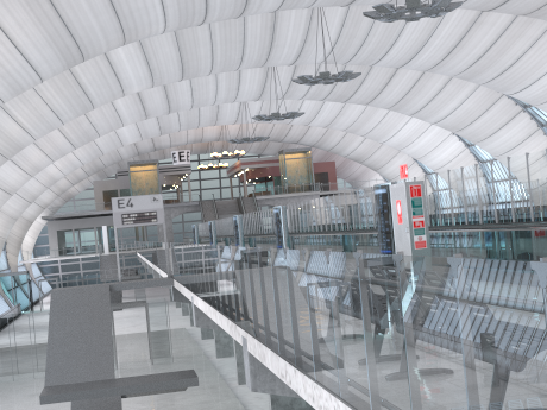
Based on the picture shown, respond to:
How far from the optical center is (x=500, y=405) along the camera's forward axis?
4153mm

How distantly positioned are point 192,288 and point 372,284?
17047 millimetres

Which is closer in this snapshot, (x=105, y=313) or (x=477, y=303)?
(x=477, y=303)

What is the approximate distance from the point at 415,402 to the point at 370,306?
0.94 m

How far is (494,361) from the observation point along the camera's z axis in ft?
13.7

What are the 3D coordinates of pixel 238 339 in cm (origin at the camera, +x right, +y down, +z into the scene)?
(-47, 181, 1424)

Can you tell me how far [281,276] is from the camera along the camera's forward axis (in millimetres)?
9727

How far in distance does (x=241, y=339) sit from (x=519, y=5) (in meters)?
42.1

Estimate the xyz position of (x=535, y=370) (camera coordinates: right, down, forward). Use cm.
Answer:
(94, 59, 375)

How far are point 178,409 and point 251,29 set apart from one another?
31.0 metres

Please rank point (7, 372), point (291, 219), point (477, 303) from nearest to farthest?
point (477, 303), point (291, 219), point (7, 372)

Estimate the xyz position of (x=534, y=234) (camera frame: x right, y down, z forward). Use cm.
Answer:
(395, 45, 1579)

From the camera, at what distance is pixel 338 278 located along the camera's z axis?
23.4 feet

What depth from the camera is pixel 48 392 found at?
24.6m

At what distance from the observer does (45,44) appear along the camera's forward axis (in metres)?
45.5

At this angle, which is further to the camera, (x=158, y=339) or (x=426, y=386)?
(x=158, y=339)

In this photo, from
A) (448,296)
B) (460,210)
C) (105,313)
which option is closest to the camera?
(448,296)

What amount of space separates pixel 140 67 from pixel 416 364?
60042mm

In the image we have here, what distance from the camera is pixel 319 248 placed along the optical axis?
3341 centimetres

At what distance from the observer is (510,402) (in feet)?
13.2

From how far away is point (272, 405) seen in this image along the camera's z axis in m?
33.3

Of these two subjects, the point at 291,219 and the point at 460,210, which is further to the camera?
the point at 291,219

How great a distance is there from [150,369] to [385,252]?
32617mm
